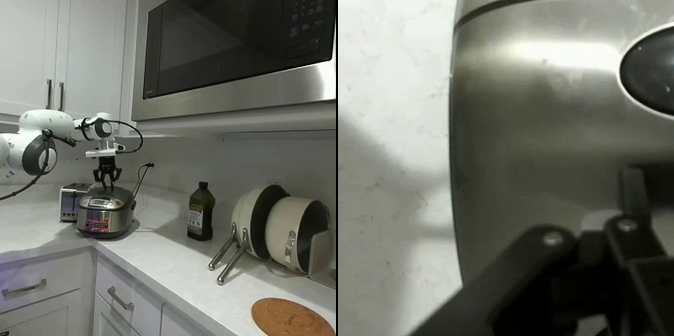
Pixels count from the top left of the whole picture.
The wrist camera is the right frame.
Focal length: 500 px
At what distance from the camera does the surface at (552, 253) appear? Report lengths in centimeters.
11.4 centimeters

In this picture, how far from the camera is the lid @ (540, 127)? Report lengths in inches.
6.9 inches

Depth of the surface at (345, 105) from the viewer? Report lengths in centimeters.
43.0 centimeters

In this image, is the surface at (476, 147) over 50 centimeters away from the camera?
No

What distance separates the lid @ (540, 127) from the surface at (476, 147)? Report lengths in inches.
1.3 inches

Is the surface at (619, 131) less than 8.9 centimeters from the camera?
No

